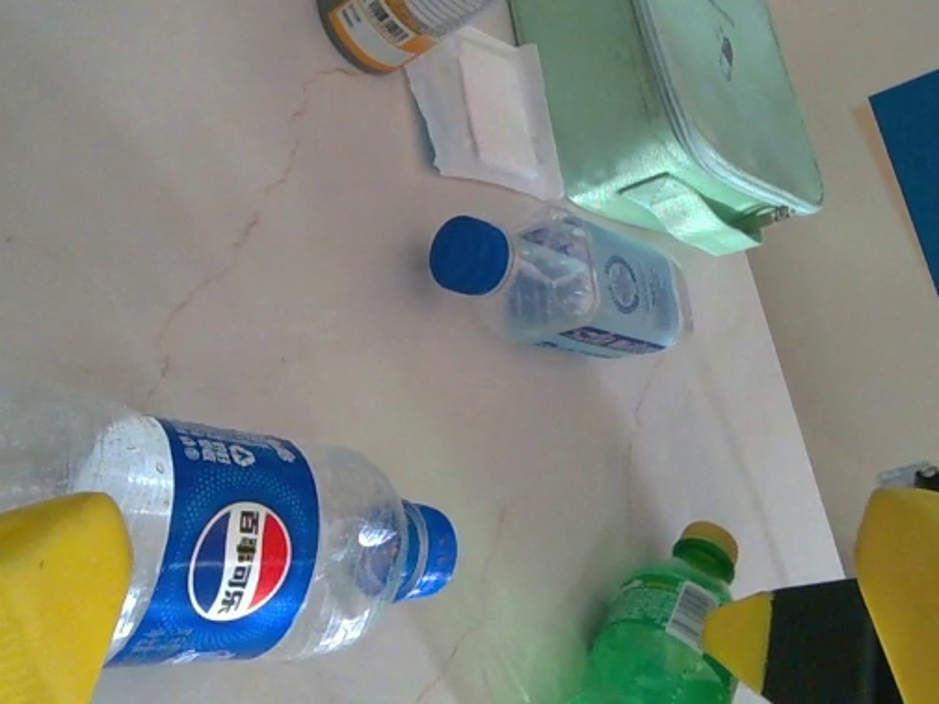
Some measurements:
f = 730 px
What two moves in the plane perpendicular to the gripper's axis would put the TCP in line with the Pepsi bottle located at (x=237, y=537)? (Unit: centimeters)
Left by 5.8 cm, down by 6.0 cm
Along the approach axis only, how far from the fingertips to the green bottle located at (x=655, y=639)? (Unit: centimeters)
14.3 cm
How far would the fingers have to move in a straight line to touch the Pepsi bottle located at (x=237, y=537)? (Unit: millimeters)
100 mm
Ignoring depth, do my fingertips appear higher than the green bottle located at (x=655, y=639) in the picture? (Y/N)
Y
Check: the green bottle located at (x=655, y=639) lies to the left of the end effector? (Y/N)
N
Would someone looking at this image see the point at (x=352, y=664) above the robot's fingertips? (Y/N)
N
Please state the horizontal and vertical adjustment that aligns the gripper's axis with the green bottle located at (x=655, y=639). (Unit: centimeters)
Right by 7.4 cm, down by 21.4 cm
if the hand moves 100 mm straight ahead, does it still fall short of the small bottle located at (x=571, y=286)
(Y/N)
Y
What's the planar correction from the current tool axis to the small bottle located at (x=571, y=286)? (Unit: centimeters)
Right by 3.8 cm, down by 7.9 cm
